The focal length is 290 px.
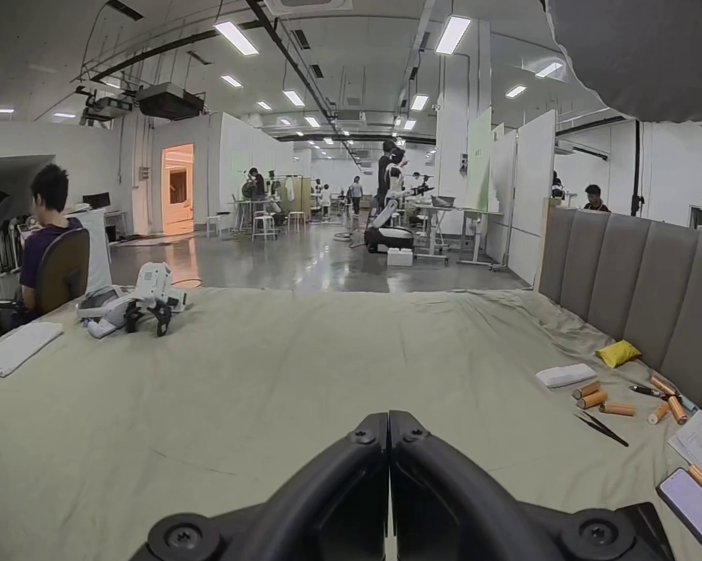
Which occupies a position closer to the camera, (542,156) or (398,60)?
(542,156)

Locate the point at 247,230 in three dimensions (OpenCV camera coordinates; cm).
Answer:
(-228.5, -109.2, 619.8)

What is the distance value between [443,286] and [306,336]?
228.6cm

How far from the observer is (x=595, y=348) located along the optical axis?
551 mm

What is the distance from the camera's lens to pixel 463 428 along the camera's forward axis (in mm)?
397

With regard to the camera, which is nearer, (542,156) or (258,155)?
(542,156)

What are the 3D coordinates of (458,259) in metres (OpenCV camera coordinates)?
(1.471, -0.291, 3.843)

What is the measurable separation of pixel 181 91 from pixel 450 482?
781.8cm

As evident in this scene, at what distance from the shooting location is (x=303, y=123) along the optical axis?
704.7 cm

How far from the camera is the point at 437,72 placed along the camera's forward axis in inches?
212.06

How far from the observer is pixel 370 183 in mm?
7047

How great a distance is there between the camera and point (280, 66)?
5754 mm

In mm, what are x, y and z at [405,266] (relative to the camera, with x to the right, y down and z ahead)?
(660, -170, 3504)

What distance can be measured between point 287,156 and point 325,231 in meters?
2.555

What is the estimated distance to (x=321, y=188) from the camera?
679.4 centimetres

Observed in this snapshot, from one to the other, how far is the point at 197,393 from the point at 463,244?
4532 mm

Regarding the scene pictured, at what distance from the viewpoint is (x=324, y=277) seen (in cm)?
311.9

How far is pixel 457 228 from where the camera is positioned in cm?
493.8

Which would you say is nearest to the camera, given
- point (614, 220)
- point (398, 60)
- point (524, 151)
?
point (614, 220)

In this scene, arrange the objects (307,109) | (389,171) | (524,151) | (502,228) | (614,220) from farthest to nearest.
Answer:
(307,109)
(389,171)
(502,228)
(524,151)
(614,220)

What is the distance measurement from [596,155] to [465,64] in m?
4.651

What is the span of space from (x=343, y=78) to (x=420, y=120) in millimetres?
2376

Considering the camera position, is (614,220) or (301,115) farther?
(301,115)
